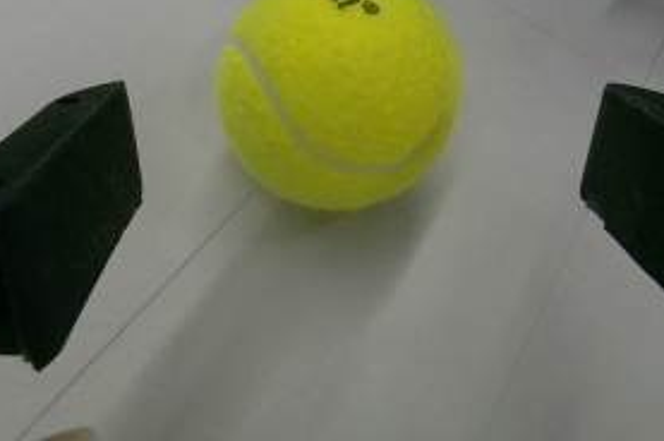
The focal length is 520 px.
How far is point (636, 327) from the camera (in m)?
0.160
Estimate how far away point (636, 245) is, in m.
0.084
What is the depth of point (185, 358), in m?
0.134
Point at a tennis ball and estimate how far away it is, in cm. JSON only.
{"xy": [336, 75], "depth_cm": 11.4}
